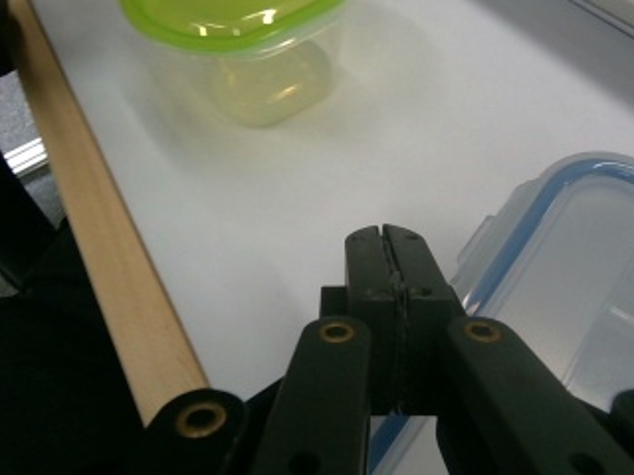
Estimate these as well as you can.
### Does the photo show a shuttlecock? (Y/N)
N

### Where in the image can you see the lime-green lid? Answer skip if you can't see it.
x=232, y=40

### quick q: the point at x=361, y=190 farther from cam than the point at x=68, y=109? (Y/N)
N

